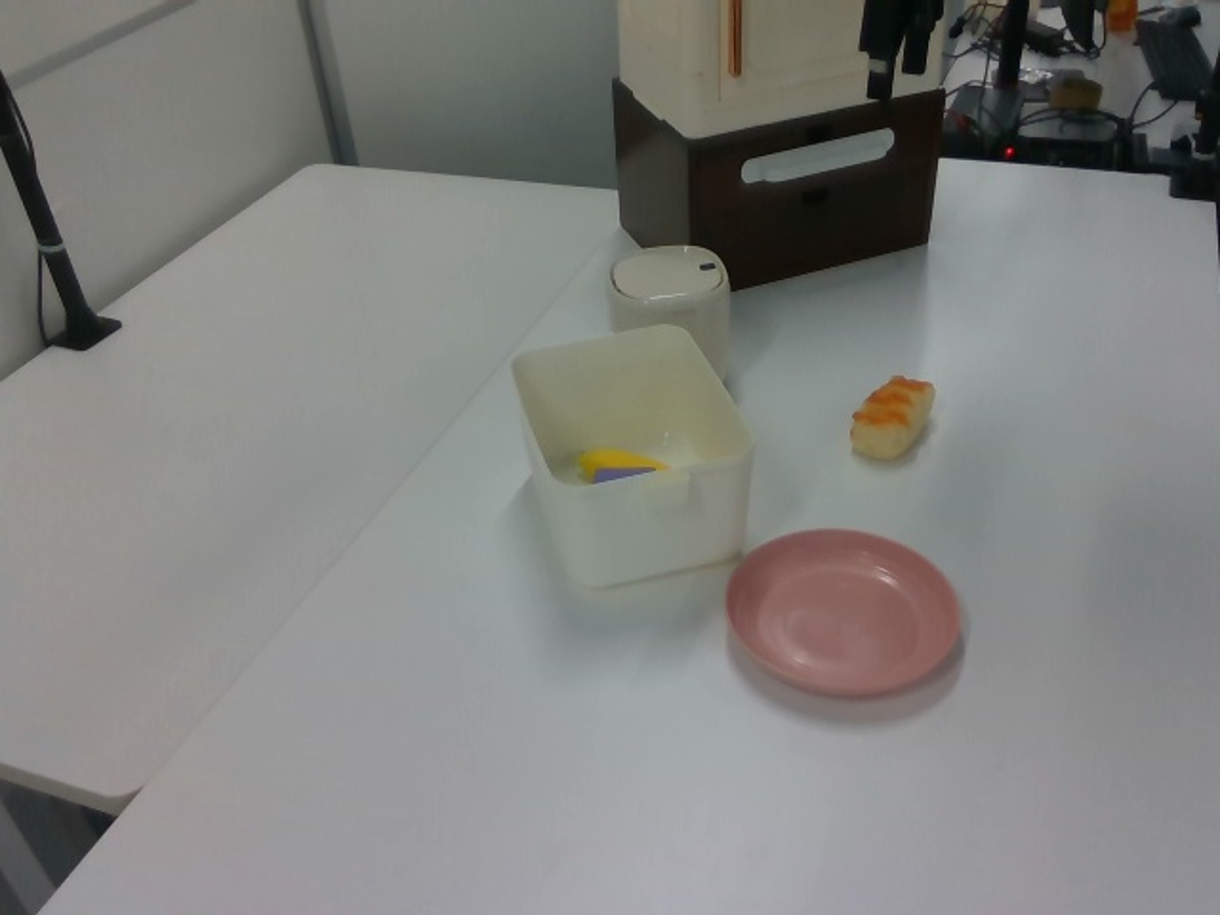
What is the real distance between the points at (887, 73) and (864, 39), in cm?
4.4
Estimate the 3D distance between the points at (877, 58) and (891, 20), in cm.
3.8
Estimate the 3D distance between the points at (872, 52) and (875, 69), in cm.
2.7
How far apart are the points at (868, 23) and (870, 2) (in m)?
0.017
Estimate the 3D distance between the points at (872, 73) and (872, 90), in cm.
1.5
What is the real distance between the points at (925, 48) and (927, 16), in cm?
3.5
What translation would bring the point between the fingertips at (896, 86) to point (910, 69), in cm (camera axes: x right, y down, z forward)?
2.0, -2.6, 2.9
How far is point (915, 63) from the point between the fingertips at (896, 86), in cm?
4.5
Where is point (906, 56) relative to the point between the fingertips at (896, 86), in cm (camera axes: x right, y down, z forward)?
1.5, -3.7, 2.5
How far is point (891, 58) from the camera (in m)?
1.023
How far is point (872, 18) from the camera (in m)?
0.999
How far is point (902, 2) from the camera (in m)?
1.014
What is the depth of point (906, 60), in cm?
111.5
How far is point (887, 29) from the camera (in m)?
0.996
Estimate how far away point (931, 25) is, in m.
1.088
